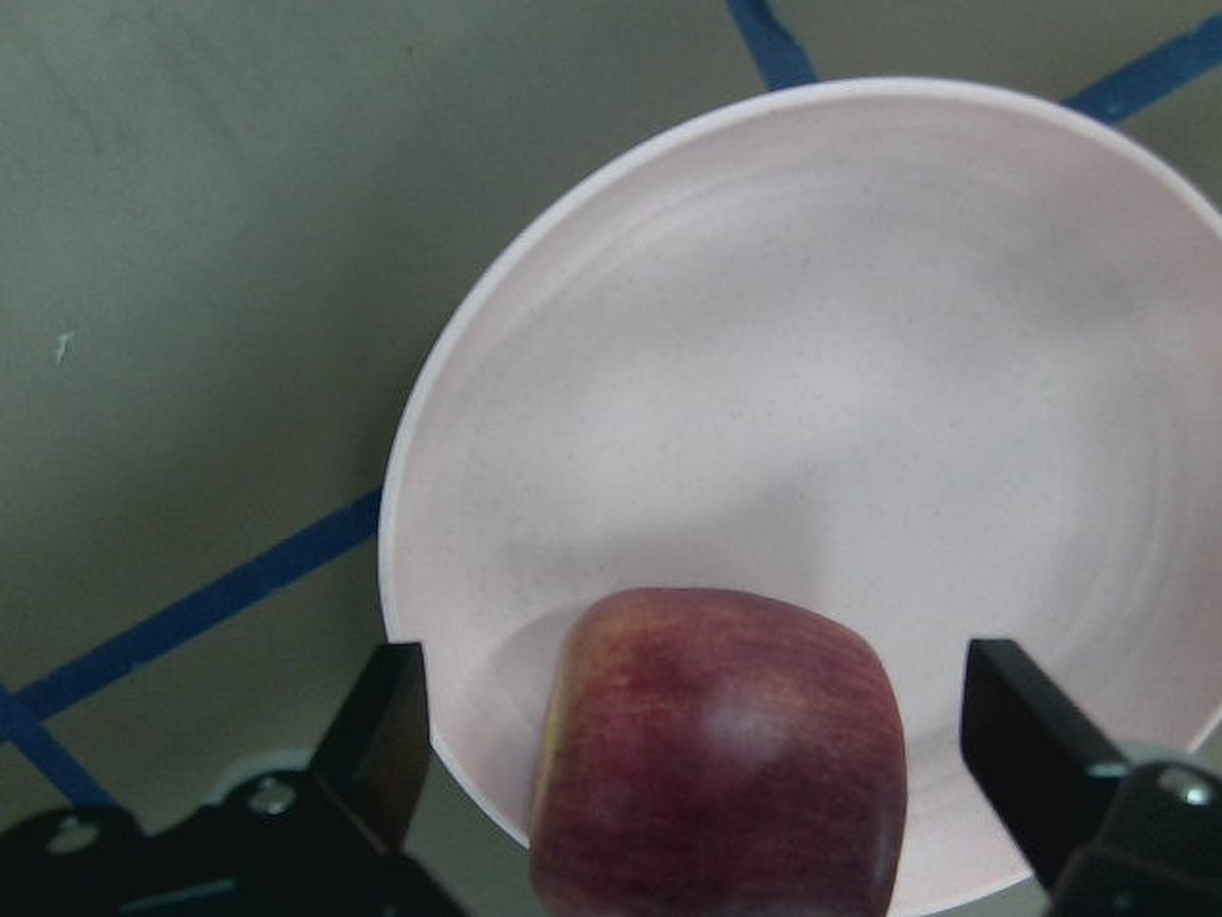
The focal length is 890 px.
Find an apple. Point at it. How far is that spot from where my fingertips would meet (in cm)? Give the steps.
Where the fingertips would meet: at (690, 671), depth ≈ 15.9 cm
Apple: at (722, 774), depth ≈ 15.0 cm
Forward = object depth - fingertip depth = 15.0 - 15.9 = -0.9 cm
Right of the fingertips ≈ 0.5 cm
Down from the fingertips ≈ 1.5 cm
Distance = √(forward² + right² + down²) = √((-0.9)² + 0.5² + 1.5²) = 1.8 cm
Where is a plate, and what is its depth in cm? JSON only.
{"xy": [863, 352], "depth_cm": 19.6}
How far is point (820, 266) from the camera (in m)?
0.188
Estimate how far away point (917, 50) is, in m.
0.183
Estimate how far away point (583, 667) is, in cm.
16.4
